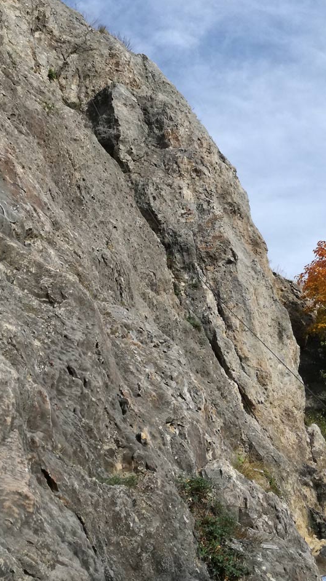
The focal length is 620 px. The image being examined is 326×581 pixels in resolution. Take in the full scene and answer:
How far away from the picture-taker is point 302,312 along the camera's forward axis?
24.3 meters

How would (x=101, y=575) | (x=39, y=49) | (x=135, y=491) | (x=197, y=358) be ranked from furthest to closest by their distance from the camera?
(x=39, y=49) > (x=197, y=358) > (x=135, y=491) > (x=101, y=575)

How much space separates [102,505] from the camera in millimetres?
4529

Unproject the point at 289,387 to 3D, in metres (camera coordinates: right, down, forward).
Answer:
(2.86, 2.18, 13.89)

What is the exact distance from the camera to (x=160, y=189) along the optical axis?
43.8 ft

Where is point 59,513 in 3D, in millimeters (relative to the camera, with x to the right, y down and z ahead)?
(-634, 1365, 3856)

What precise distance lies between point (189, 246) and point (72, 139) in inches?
131

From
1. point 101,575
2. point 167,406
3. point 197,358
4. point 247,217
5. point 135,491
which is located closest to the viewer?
point 101,575

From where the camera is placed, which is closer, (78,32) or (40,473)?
(40,473)

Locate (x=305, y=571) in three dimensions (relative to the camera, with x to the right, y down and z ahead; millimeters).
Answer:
(1229, 2418, 5355)

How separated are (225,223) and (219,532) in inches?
389

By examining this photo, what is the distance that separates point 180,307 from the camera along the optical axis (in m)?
12.0

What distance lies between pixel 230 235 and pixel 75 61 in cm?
542

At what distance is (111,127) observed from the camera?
13.5 metres

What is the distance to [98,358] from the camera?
5.82 meters

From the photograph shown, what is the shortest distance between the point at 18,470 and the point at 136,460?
5.87 feet

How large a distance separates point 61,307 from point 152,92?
36.4 feet

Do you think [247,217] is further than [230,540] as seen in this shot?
Yes

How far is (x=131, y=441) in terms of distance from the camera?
5.49m

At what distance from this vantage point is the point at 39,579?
10.6 feet

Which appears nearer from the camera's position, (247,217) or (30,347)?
(30,347)

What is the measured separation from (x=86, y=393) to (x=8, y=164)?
349cm

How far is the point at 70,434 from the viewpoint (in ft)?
16.1
